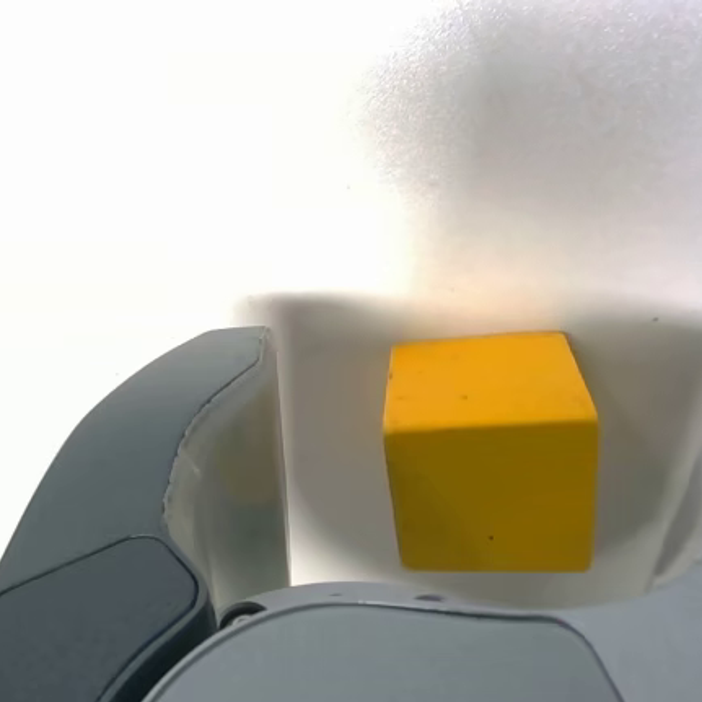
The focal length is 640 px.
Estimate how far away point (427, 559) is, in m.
0.14
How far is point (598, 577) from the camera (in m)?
0.19
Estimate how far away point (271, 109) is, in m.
0.14
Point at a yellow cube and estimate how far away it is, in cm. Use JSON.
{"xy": [491, 419], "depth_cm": 12.2}
